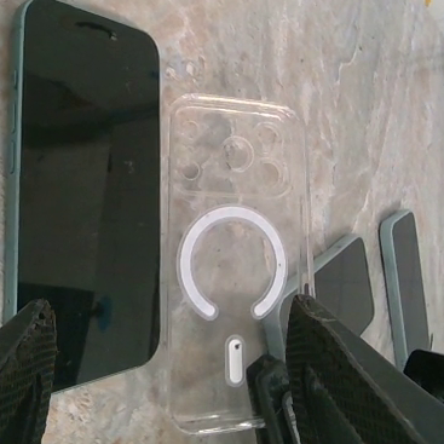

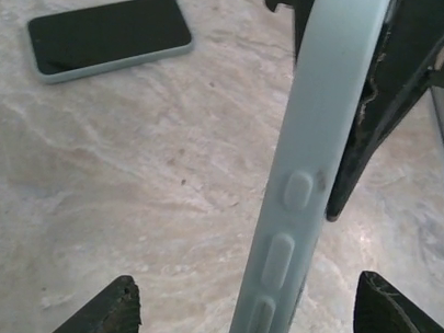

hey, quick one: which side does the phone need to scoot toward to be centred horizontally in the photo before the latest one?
right
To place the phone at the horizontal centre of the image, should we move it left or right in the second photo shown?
right
